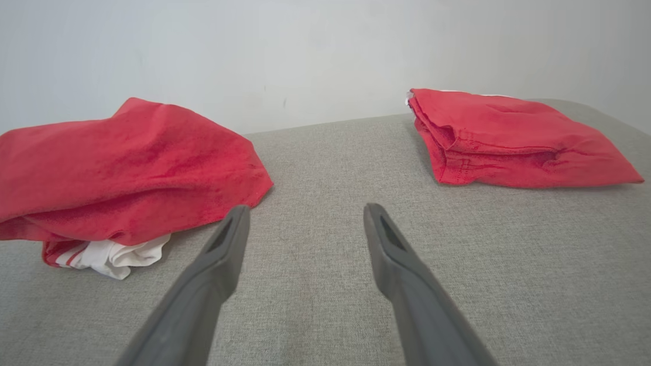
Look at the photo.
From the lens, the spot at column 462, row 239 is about 20.7 centimeters away.
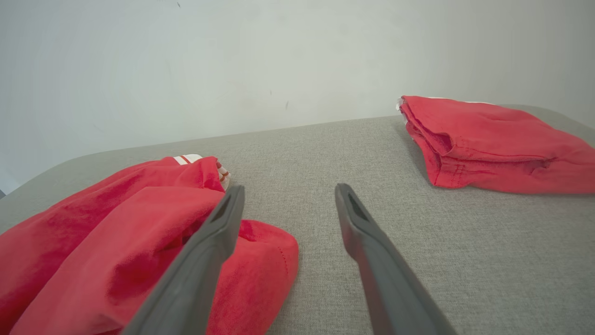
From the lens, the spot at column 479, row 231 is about 17.6 centimeters away.
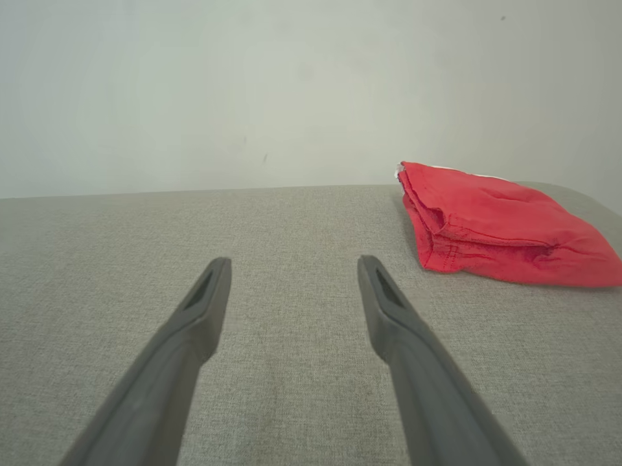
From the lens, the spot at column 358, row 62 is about 53.3 centimeters away.
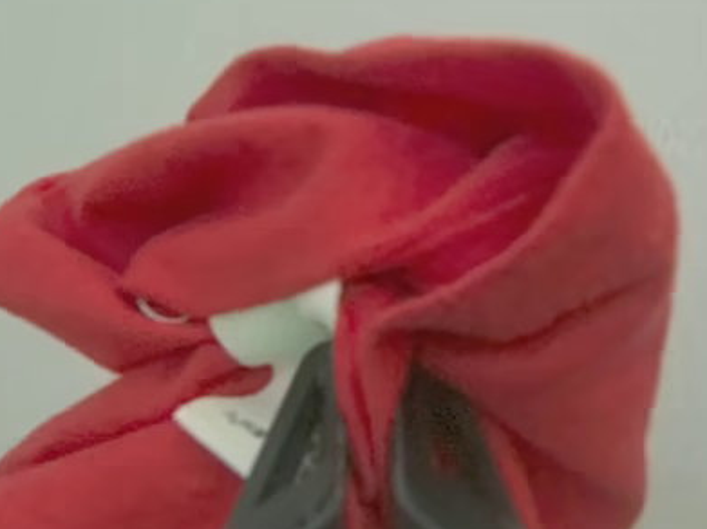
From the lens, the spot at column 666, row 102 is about 42.3 centimeters away.
